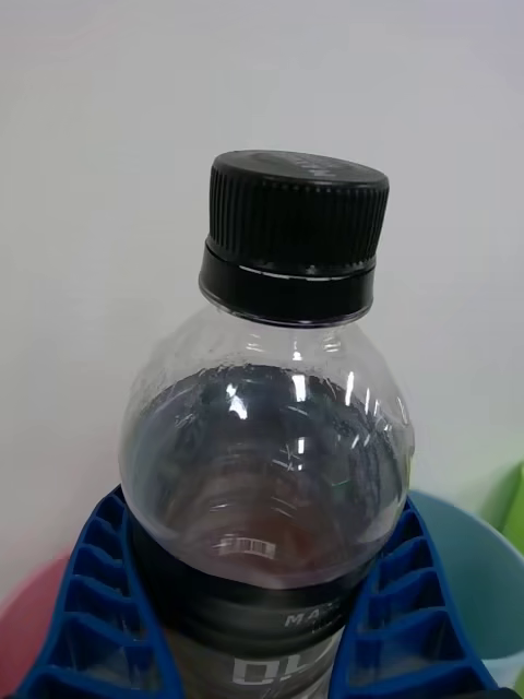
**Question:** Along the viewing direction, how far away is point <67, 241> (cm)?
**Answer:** Approx. 25.6 centimetres.

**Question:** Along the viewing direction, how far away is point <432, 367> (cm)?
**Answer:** Approx. 36.8 centimetres.

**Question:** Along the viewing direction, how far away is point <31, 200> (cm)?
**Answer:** Approx. 24.4 centimetres.

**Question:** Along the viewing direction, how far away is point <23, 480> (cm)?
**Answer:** Approx. 29.2 centimetres.

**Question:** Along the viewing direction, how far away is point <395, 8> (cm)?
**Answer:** Approx. 27.0 centimetres.

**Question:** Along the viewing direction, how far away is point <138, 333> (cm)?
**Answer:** Approx. 28.4 centimetres.

